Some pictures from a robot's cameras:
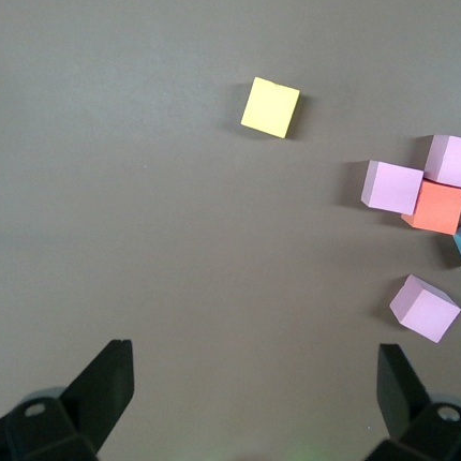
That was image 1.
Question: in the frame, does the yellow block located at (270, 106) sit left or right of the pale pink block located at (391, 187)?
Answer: left

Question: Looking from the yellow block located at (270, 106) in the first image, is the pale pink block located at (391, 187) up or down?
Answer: down

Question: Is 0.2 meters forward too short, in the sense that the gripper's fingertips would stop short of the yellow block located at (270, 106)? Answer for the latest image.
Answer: Yes

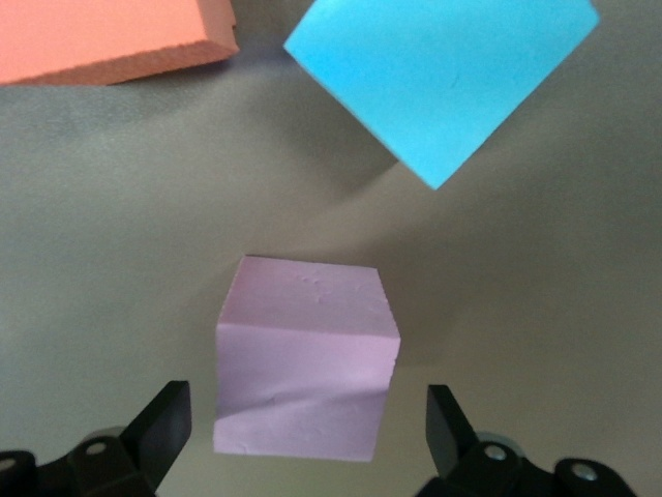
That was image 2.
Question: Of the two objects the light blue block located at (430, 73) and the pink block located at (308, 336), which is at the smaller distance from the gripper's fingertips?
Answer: pink block

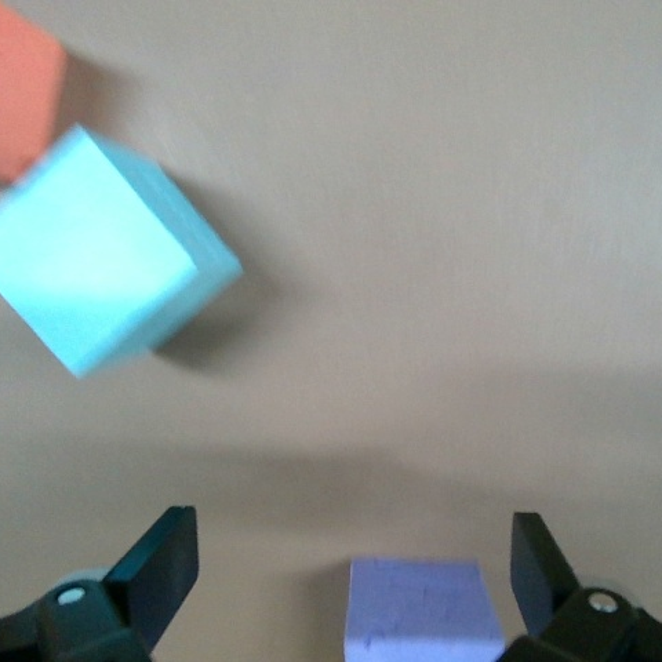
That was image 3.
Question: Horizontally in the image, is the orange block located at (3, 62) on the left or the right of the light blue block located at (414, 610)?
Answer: left

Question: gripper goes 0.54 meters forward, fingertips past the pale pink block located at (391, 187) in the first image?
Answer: Yes

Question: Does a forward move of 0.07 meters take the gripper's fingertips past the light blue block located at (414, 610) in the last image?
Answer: Yes

